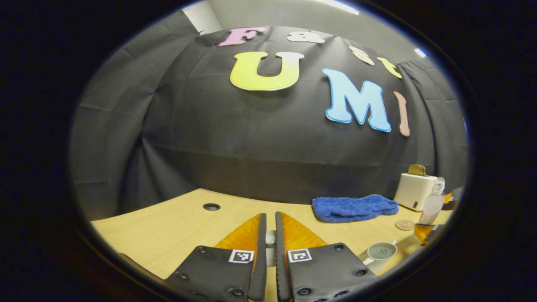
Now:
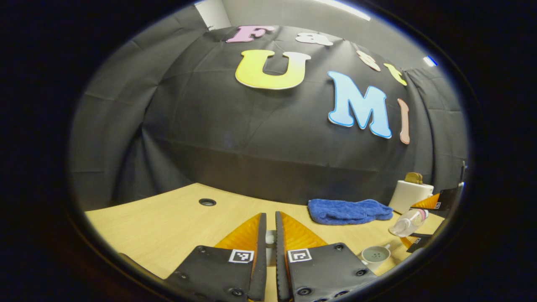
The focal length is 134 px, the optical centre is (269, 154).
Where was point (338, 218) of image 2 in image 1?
[343, 216]
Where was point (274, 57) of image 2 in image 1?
[267, 58]
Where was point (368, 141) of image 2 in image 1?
[368, 136]
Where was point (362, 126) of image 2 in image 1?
[361, 122]
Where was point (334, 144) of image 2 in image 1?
[334, 141]
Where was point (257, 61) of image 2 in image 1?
[251, 64]
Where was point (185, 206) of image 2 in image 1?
[189, 212]
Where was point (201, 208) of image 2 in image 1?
[205, 213]
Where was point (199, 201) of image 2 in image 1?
[204, 206]
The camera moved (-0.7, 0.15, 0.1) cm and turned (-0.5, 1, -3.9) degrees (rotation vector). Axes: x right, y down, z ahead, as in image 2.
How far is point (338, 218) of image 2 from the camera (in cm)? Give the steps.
In image 1: (343, 216)
Lens distortion: too large to triangulate
Depth by eye ≈ 33.7 cm
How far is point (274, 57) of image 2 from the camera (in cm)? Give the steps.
In image 1: (267, 58)
Lens distortion: too large to triangulate
Depth by eye ≈ 50.1 cm
